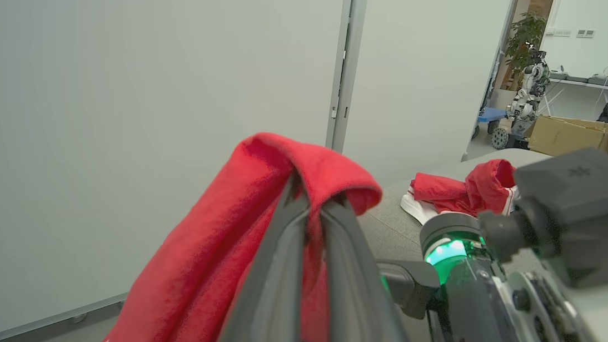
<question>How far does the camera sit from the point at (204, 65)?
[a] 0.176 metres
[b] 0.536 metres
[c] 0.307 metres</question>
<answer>[b] 0.536 metres</answer>
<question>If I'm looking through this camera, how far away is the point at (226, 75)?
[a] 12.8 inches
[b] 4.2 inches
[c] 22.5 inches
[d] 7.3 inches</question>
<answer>[c] 22.5 inches</answer>
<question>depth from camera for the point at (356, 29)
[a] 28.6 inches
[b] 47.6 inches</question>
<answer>[a] 28.6 inches</answer>
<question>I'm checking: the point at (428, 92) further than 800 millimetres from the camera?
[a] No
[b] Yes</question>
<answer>[b] Yes</answer>
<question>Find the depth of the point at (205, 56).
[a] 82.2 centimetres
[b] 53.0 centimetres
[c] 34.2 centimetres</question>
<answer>[b] 53.0 centimetres</answer>
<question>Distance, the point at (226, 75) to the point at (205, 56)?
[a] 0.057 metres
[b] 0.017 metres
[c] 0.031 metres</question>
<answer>[a] 0.057 metres</answer>
